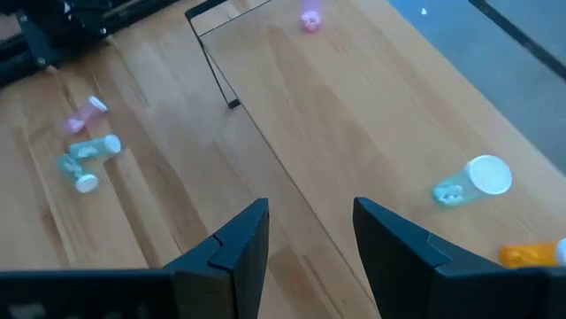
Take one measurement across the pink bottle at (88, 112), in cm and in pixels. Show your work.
Actual size ≈ 6.6 cm
Edge pixels: (70, 131), (100, 101)
Size in pixels = √((100 - 70)² + (131 - 101)²) = 42 px
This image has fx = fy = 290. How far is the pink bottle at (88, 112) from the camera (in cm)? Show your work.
Distance = focal length × actual size / size in pixels = 290 × 6.6 / 42 = 45.6 cm
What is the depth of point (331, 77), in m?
0.279
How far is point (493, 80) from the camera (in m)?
1.397
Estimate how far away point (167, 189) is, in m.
0.406
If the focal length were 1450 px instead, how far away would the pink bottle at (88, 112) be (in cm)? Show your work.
Distance = focal length × actual size / size in pixels = 1450 × 6.6 / 42 = 227.9 cm
